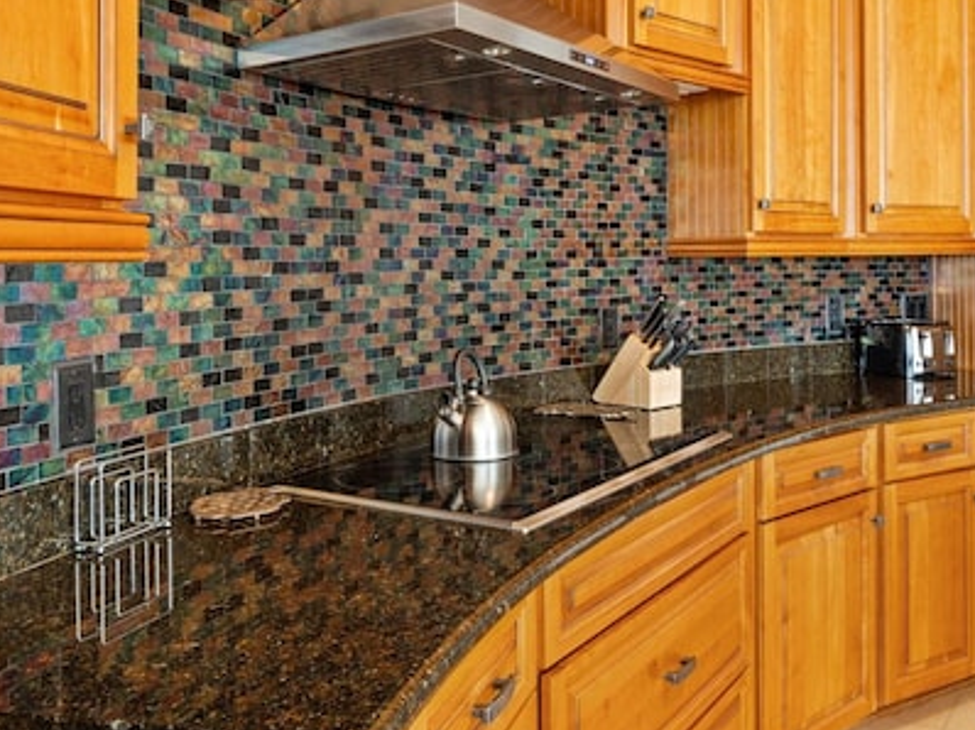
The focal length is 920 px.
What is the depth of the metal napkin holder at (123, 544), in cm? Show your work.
Endpoints: (121, 446), (121, 637)
Actual size: about 27.6 cm
Apparent size = 637 - 446 = 191 px
Depth = focal length * actual size / apparent size = 920 * 27.6 / 191 = 132.9 cm
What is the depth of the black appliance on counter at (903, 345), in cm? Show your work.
Endpoints: (853, 348), (955, 348)
Actual size: about 33.7 cm
Apparent size = 955 - 853 = 102 px
Depth = focal length * actual size / apparent size = 920 * 33.7 / 102 = 304.0 cm
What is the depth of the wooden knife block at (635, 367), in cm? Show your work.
Endpoints: (592, 394), (682, 393)
Actual size: about 24.0 cm
Apparent size = sqrt((682 - 592)^2 + (394 - 393)^2) = 90 px
Depth = focal length * actual size / apparent size = 920 * 24.0 / 90 = 245.3 cm
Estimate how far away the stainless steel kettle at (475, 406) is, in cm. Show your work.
Endpoints: (471, 349), (472, 463)
Actual size: about 22.8 cm
Apparent size = sqrt((472 - 471)^2 + (463 - 349)^2) = 114 px
Depth = focal length * actual size / apparent size = 920 * 22.8 / 114 = 184.0 cm
